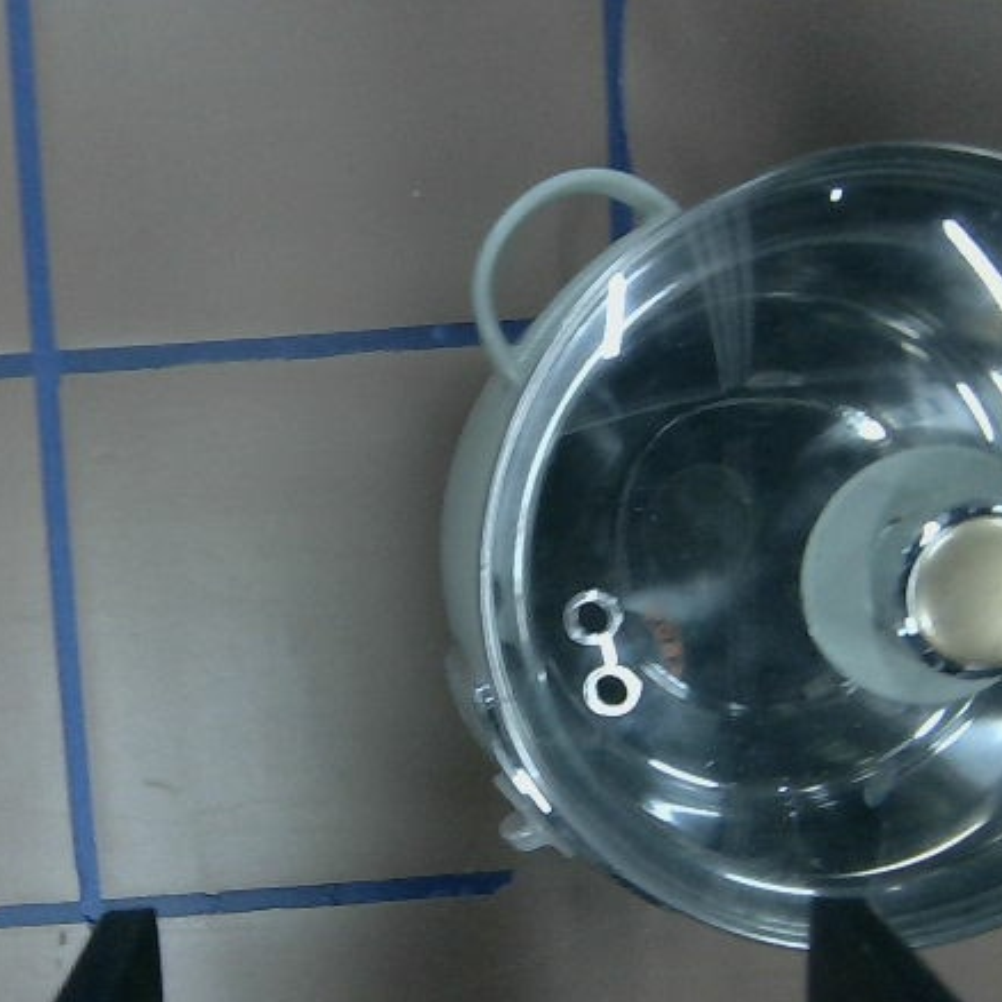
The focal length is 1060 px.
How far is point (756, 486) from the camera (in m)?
0.360
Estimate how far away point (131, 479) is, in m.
0.437
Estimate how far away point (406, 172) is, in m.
0.425
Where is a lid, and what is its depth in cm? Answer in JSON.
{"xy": [916, 682], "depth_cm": 28.1}
